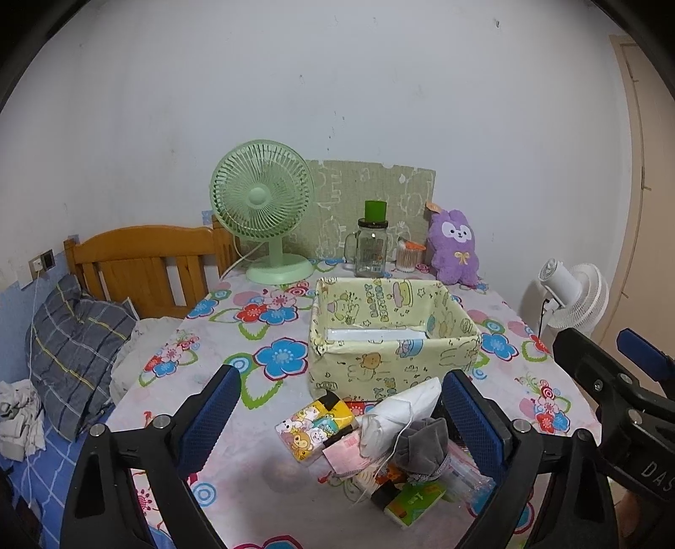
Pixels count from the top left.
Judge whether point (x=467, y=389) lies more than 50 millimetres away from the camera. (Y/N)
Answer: Y.
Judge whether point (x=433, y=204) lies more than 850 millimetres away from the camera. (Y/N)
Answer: N.
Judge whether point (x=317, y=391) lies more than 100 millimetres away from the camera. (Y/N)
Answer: Y.
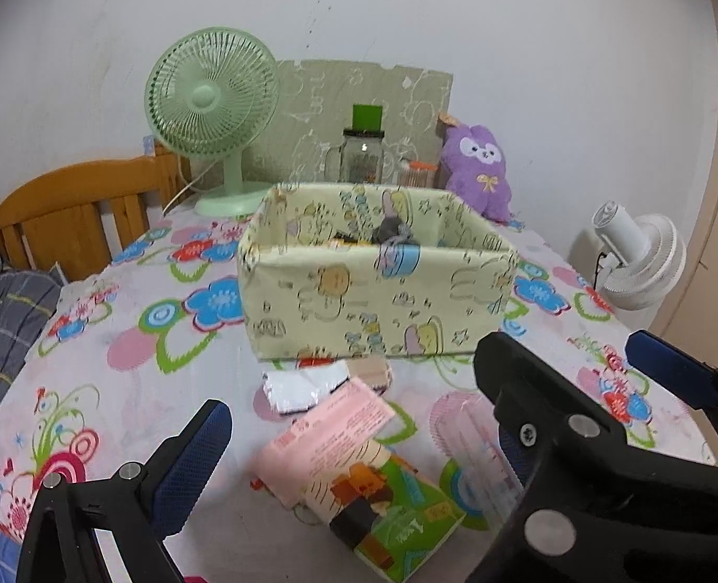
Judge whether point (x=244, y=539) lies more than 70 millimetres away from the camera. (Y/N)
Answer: Y.
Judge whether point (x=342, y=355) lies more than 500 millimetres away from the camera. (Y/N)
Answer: N.
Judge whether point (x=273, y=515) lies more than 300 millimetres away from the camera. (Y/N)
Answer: N.
